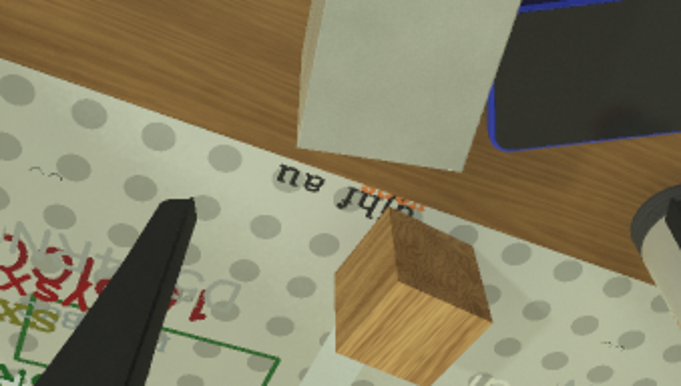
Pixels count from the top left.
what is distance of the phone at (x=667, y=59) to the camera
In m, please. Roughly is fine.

0.28 m

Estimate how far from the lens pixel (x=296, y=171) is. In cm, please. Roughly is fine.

33 cm

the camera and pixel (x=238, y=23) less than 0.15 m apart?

No

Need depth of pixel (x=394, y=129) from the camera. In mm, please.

228 mm

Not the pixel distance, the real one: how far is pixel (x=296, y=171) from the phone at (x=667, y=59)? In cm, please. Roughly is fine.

16 cm

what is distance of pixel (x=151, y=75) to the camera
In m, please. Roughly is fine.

0.29 m

